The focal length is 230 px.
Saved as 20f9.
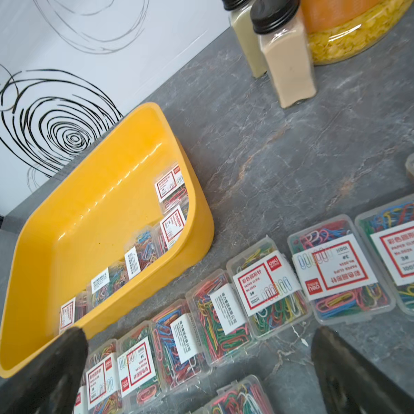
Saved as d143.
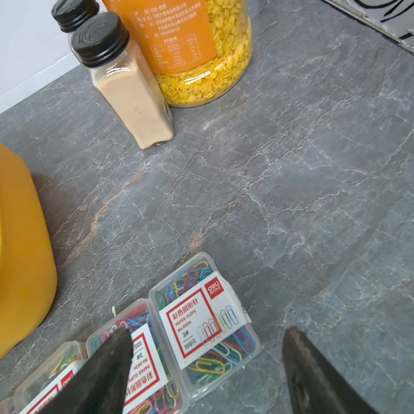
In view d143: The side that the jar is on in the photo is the left.
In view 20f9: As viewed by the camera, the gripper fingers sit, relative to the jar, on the left.
